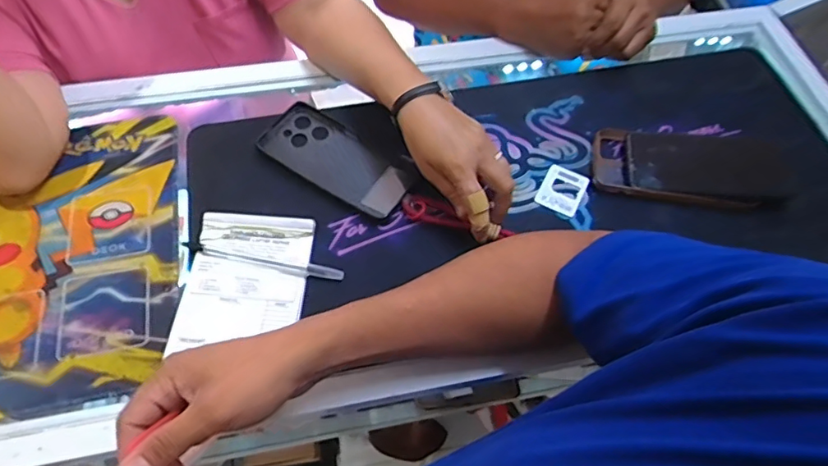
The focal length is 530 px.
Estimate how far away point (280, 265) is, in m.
0.49
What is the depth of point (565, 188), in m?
0.55
